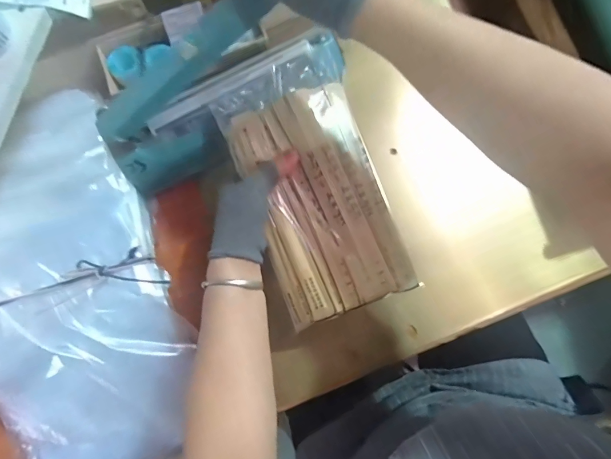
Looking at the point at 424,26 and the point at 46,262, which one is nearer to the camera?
the point at 424,26

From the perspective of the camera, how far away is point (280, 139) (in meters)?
0.371

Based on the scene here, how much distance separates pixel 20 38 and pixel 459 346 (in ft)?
2.277

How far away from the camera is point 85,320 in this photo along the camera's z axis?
1.289 feet

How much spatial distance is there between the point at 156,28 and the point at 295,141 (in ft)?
0.796

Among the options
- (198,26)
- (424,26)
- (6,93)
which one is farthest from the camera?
(6,93)

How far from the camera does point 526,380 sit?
43.7 centimetres

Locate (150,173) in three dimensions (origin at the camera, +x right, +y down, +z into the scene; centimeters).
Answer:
(-18.5, -6.7, 41.7)

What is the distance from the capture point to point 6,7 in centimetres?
37.6

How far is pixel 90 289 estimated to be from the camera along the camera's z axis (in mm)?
402

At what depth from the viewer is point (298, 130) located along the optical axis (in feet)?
1.190

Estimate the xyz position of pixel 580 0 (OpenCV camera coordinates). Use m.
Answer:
(0.334, -0.277, 0.424)

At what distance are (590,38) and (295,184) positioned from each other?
1.334 ft

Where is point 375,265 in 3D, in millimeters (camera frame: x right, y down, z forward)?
(73, 38, 367)

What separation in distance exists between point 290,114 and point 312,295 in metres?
0.191

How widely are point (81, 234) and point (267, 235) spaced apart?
0.231m

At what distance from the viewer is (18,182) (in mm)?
430

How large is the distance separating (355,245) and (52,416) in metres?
0.397

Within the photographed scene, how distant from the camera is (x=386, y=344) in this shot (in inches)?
17.59

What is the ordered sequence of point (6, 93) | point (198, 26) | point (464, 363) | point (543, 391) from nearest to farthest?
point (198, 26) → point (6, 93) → point (543, 391) → point (464, 363)

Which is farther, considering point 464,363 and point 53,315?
point 464,363

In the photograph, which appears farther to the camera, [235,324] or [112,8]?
[112,8]

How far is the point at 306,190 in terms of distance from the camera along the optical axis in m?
0.370
